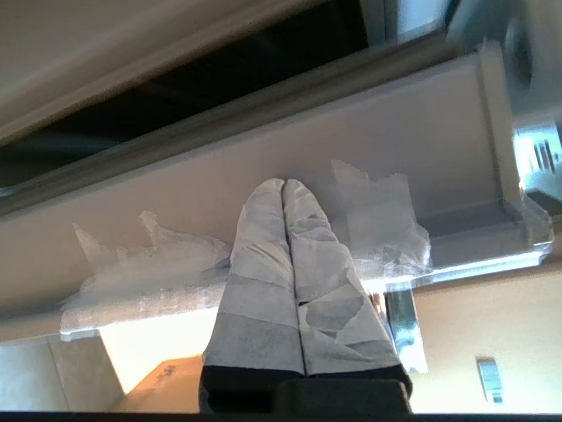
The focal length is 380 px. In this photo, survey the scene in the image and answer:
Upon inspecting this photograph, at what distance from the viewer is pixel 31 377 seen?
1056mm

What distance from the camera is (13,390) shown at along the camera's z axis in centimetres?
99.9

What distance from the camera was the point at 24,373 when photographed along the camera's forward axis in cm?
103.9

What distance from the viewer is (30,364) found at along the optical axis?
106.3 centimetres
